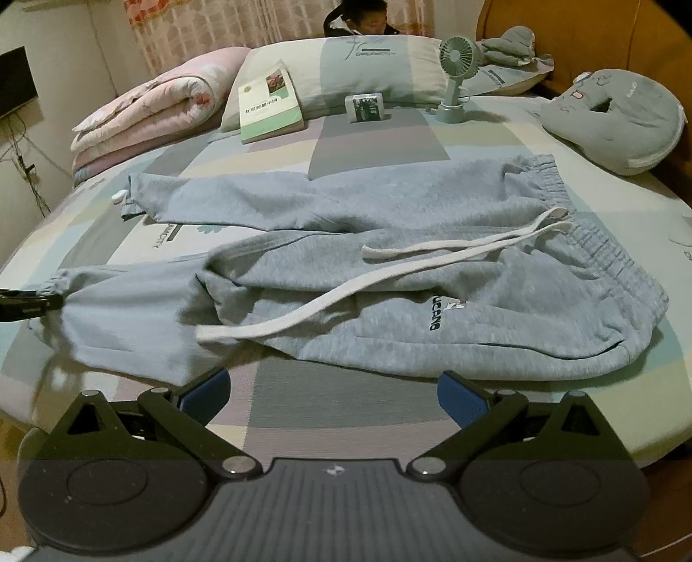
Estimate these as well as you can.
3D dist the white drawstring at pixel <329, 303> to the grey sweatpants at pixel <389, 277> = 5.5 cm
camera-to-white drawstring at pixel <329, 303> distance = 26.1 cm
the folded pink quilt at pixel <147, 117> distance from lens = 91.1 cm
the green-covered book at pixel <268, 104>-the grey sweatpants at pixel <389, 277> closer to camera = The grey sweatpants
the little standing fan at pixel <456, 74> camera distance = 53.1 cm
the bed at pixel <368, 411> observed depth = 22.6 cm
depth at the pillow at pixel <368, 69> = 68.0 cm
